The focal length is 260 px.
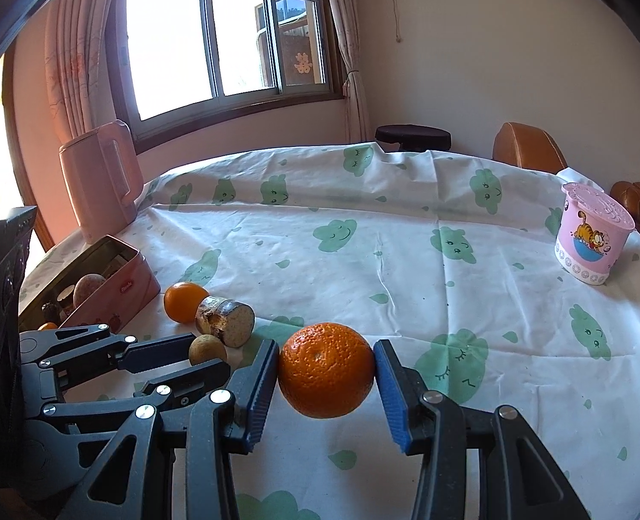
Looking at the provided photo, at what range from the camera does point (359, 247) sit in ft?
0.840

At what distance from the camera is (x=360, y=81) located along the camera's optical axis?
1.868m

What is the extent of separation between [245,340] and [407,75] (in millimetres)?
2493

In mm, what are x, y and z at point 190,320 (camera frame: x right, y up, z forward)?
(-106, -48, 192)

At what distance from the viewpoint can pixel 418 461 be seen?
9.6 cm

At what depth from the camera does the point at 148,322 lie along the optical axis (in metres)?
0.199

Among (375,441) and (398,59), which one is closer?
(375,441)

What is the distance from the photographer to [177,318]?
0.615ft

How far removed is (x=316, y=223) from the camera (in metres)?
0.303

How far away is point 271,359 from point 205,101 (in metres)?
1.535

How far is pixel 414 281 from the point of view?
8.05 inches

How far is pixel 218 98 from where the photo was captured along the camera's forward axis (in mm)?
1213

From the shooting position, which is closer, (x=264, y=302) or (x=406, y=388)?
(x=406, y=388)

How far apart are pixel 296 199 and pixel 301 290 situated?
0.171 m

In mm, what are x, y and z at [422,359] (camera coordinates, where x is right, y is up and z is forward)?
(64, -61, 146)

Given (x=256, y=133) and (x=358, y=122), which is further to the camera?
(x=358, y=122)

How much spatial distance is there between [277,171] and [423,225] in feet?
0.710
